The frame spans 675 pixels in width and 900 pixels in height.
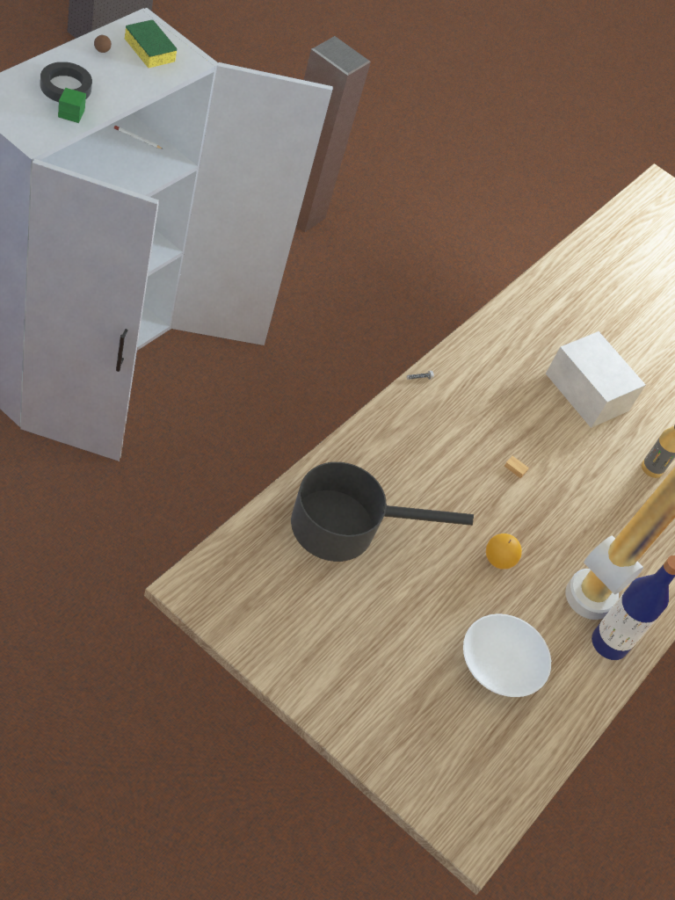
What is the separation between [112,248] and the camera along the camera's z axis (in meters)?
2.898

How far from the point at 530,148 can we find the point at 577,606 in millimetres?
2591

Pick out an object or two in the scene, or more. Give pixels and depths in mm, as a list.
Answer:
- box (595, 379): 2797 mm
- block (516, 467): 2709 mm

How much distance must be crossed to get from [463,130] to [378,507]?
2525mm

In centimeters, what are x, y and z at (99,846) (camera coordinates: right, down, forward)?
(-52.9, 88.3, 289.7)

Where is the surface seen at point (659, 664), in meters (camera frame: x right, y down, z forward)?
(0.869, 0.577, 3.511)

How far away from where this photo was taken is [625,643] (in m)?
2.445

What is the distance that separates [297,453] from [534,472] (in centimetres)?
107.0

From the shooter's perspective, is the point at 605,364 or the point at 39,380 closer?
the point at 605,364

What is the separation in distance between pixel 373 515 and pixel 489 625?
30.9 centimetres

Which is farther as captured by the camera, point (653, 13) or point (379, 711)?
point (653, 13)

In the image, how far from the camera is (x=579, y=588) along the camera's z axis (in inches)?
99.87

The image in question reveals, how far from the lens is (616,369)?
9.280 feet

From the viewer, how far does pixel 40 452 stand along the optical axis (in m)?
3.476

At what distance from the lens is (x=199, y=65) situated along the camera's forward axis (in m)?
3.066

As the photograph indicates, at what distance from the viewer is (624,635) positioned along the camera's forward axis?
2.423 m

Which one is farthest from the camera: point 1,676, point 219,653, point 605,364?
point 1,676

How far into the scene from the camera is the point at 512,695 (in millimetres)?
2354
